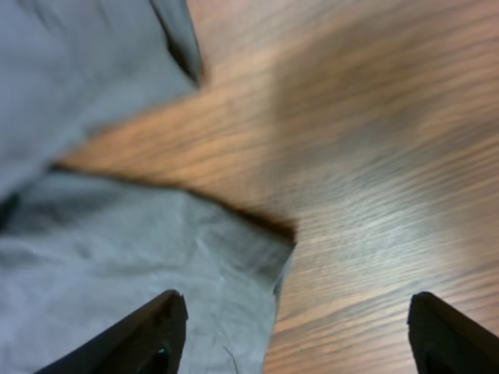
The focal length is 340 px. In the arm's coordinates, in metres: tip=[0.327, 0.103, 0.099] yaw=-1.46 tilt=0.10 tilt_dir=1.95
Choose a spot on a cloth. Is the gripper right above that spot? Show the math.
Cloth: pixel (85, 242)
Going straight down, the gripper lands at: (315, 165)
Gap right in the picture ≈ -0.157 m
Gap up in the picture ≈ -0.065 m
Picture right, in the arm's axes = (cos(yaw), sin(yaw)) = (cos(-1.46), sin(-1.46)) = (0.111, -0.994)
Picture up, in the arm's axes = (-sin(yaw), cos(yaw)) = (0.994, 0.111)
Move = gap right × picture right + gap up × picture up = -0.157 × (0.111, -0.994) + (-0.065) × (0.994, 0.111) = (-0.082, 0.149) m
New position = tip + move = (0.327, 0.103) + (-0.082, 0.149) = (0.245, 0.252) m
Length of the move = √((-0.082)² + 0.149²) = 0.170 m
Lined up (within 0.02 m)? 0.170 ≥ 0.02, so no
